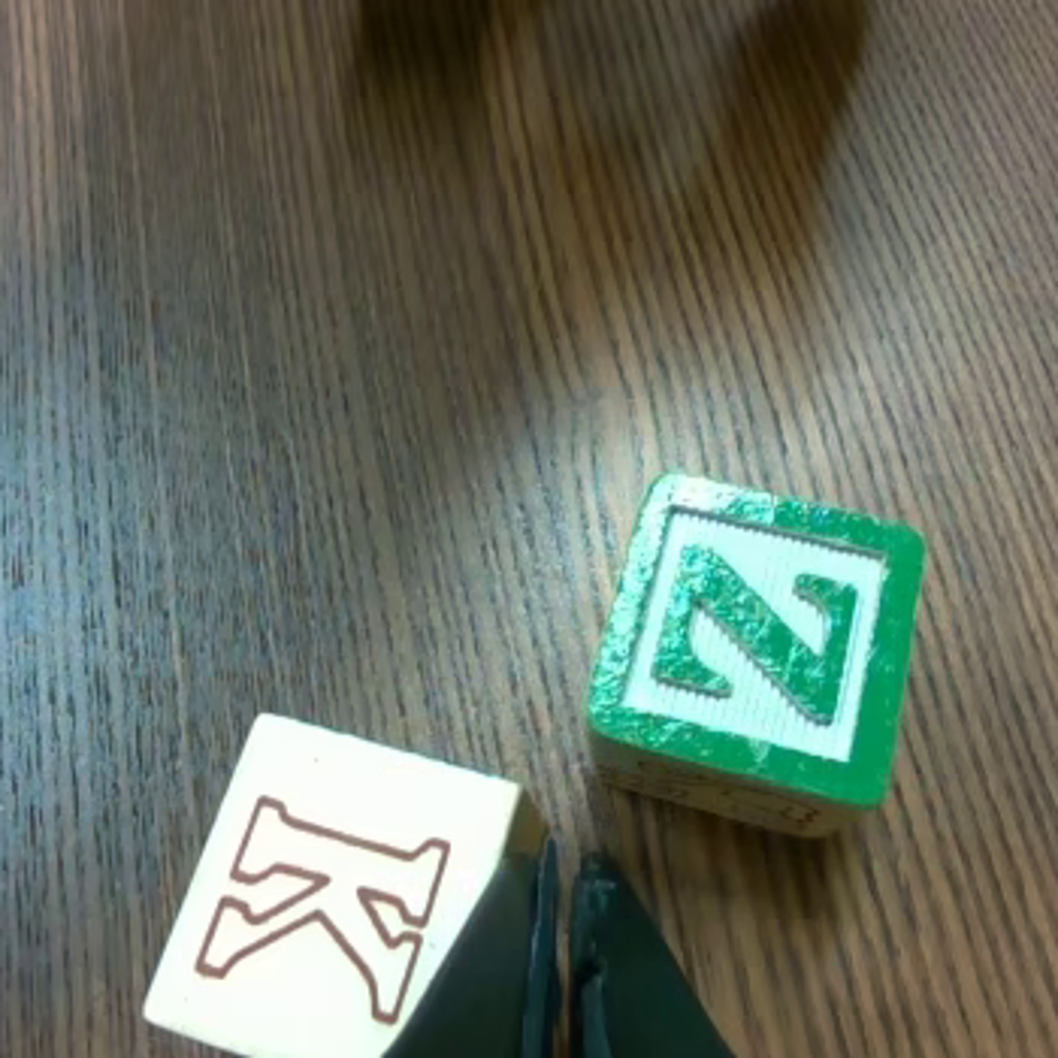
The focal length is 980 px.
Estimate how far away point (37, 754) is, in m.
0.13
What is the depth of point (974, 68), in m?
0.17
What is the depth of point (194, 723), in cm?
13.0
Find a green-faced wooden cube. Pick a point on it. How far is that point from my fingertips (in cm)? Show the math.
Where the fingertips would meet: pixel (560, 901), depth ≈ 9.5 cm
Green-faced wooden cube: pixel (748, 681), depth ≈ 9.8 cm
Forward = object depth − fingertip depth = 9.8 − 9.5 = 0.3 cm
Right of the fingertips ≈ 1.9 cm
Down from the fingertips ≈ -2.1 cm
Straight-line distance = √(forward² + right² + down²) = √(0.3² + 1.9² + (-2.1)²) = 2.8 cm
